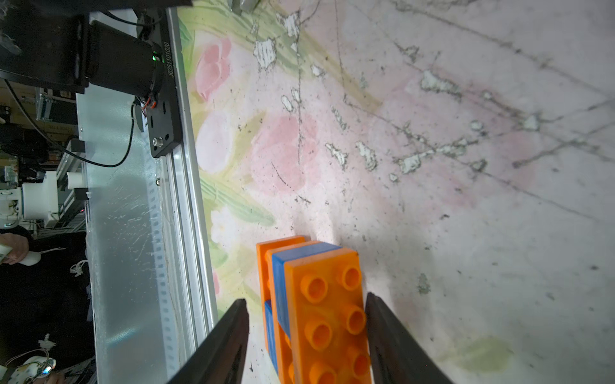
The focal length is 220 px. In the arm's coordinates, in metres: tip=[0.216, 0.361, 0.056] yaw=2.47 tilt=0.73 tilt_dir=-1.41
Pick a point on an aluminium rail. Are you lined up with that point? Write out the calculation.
Aluminium rail: at (190, 218)
Going straight down, the gripper lands at: (305, 310)
Error right in the image ~ -0.200 m
Error up in the image ~ 0.016 m
Image right, in the arm's axes = (cos(yaw), sin(yaw)) = (cos(2.47), sin(2.47)) = (-0.783, 0.622)
Image up, in the arm's axes = (-sin(yaw), cos(yaw)) = (-0.622, -0.783)
Move = error right * image right + error up * image up = -0.200 * (-0.783, 0.622) + 0.016 * (-0.622, -0.783) = (0.147, -0.137) m
Target = tip + move = (0.216, 0.361) + (0.147, -0.137) = (0.363, 0.224) m
Distance to move = sqrt(0.147**2 + (-0.137)**2) = 0.201 m
Lined up (within 0.02 m)? 0.201 >= 0.02, so no
